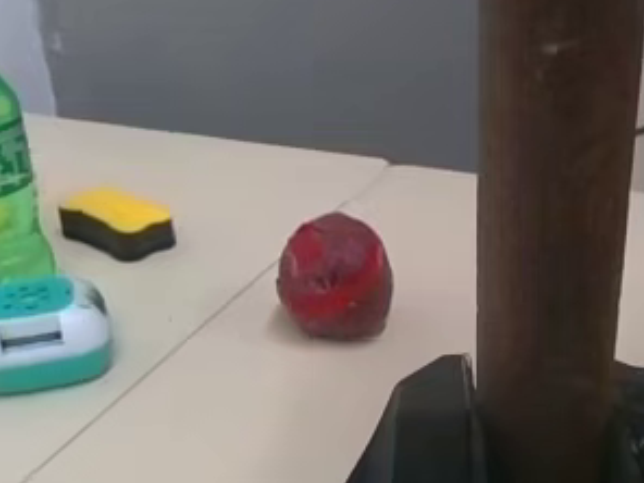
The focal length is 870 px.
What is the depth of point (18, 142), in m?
0.389
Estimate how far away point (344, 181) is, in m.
0.626
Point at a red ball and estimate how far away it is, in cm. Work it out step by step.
Location: (333, 266)
Edges: (335, 214), (335, 338)
Size in the image = 338 - 214 = 124 px
Real size: about 5.9 cm
Distance = focal length * real size / size in the image = 870 * 5.9 / 124 = 41.4 cm
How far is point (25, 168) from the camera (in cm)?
39.6
